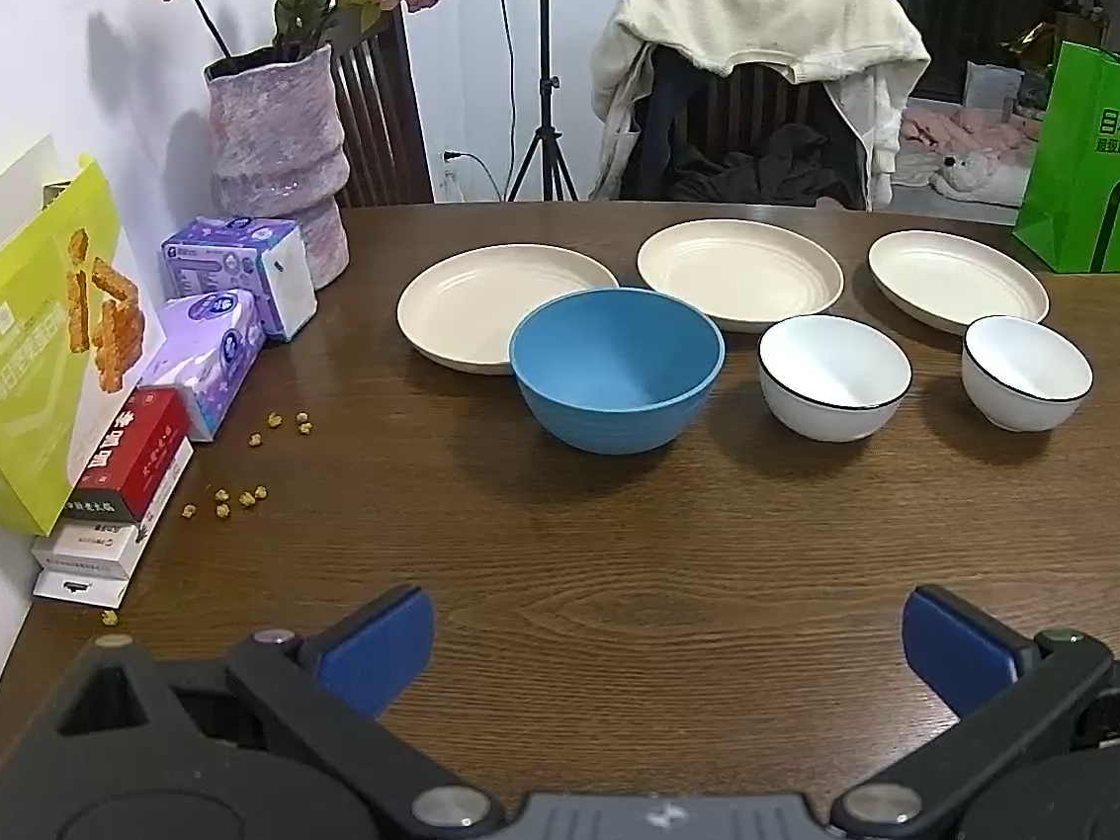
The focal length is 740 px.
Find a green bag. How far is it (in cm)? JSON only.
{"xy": [1105, 157], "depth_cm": 73.2}
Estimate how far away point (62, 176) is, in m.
0.394
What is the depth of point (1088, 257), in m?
0.814
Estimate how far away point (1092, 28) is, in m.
3.260
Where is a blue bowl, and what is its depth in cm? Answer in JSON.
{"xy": [618, 367], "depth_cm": 58.4}
